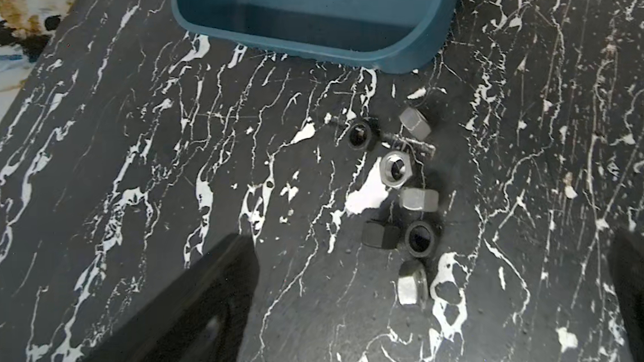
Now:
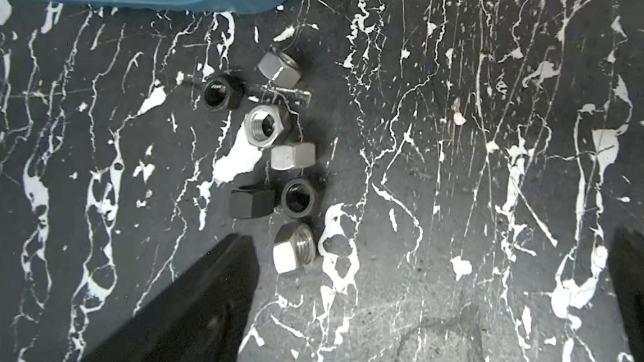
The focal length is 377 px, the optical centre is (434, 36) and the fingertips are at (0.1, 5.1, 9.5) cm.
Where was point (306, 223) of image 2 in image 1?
[423, 264]
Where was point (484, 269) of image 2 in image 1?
[590, 346]
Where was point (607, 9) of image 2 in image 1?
out of view
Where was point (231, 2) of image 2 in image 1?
[382, 63]
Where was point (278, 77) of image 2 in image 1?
[414, 129]
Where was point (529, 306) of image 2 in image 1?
out of view
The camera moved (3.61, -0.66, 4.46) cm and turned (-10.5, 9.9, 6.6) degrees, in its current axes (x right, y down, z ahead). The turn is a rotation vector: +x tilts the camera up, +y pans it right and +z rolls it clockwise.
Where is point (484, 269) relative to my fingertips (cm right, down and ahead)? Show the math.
In image 1: (590, 346)
Lens distortion: small
Without the rotation = (590, 346) rotated by (10.5, -9.9, -6.6) degrees = (530, 219)
Parallax in y = 219 - 269 = -50 px
Pixels from centre = 219 - 36 = 183 px
Depth = (focal length * move down - pixels from centre * move ahead) / parallax = (377 * (-0.66) - 183 * 4.46) / (-50) = (-248.82 - 816.18) / (-50) = -1065 / (-50) = 21.3 cm
Right of the camera ≈ 2.8 cm
Down from the camera ≈ 12.3 cm
From the fingertips = (right, down, depth) - fingertips = (2.8, 12.3, 21.3) - (0.1, 5.1, 9.5) = (2.7, 7.2, 11.8) cm
Between the fingers? no
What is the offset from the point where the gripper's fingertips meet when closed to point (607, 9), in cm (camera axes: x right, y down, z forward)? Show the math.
In image 1: out of view, so can't triangulate
Estimated depth ≈ 21.6 cm
Right of the camera = (x - centre x) * depth / focal length = (607 - 434) * 21.6 / 377 = 9.9 cm
Down from the camera = (y - centre y) * depth / focal length = (9 - 36) * 21.6 / 377 = -1.5 cm
From the fingertips = (right, down, depth) - fingertips = (9.9, -1.5, 21.6) - (0.1, 5.1, 9.5) = (9.8, -6.6, 12.1) cm
Between the fingers? no
